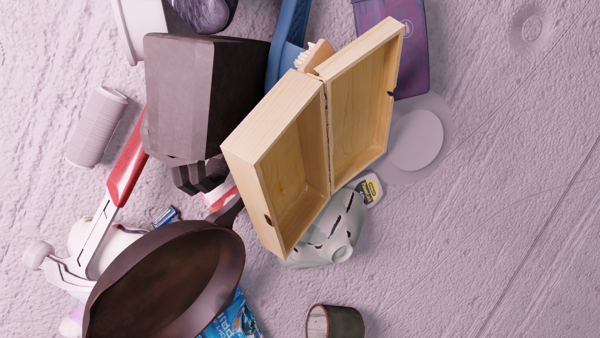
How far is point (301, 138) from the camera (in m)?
0.515
